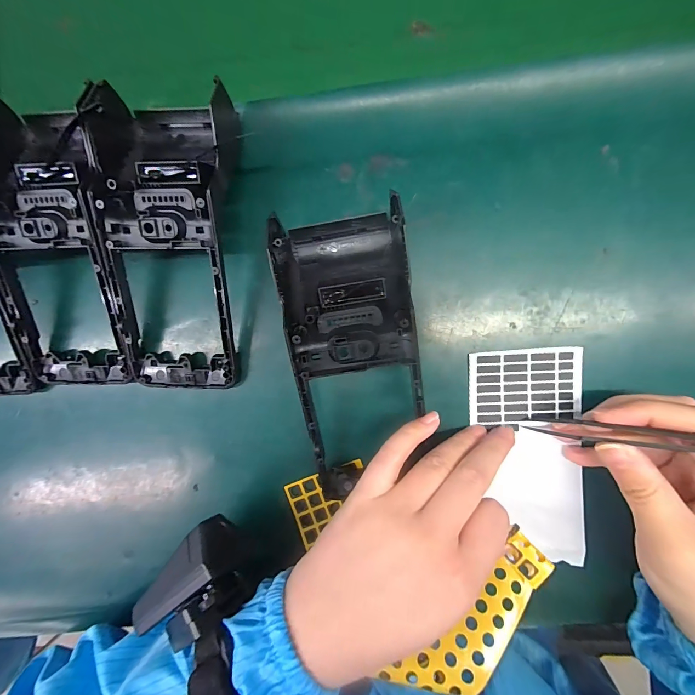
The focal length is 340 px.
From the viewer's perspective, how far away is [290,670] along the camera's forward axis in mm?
166

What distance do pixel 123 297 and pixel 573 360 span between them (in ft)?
0.95

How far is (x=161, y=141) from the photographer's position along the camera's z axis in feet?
0.76

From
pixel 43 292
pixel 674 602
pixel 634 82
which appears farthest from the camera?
pixel 43 292

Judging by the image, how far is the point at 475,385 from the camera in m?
0.23

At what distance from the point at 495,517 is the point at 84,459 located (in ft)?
0.93

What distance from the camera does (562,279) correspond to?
0.22 meters

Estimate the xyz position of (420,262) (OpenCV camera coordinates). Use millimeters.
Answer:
(47, -55, 223)

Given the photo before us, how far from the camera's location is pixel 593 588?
0.25 metres

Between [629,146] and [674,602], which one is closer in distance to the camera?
[674,602]

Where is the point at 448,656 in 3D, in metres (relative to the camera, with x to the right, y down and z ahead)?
(0.055, 0.169, 0.188)

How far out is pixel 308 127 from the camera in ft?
0.73

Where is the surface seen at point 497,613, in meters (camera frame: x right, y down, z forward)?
(0.084, 0.149, 0.193)

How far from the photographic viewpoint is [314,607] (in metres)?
0.17

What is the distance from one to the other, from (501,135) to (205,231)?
7.50 inches

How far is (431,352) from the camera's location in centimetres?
22.5

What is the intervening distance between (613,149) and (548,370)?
0.14 m

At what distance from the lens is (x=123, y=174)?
8.50 inches

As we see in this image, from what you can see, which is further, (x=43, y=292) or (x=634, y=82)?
(x=43, y=292)

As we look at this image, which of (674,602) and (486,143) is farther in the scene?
(486,143)

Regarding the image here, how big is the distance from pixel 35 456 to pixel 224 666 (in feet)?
0.68

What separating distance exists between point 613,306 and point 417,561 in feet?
0.64

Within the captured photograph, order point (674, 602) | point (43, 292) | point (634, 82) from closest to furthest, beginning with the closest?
point (674, 602)
point (634, 82)
point (43, 292)
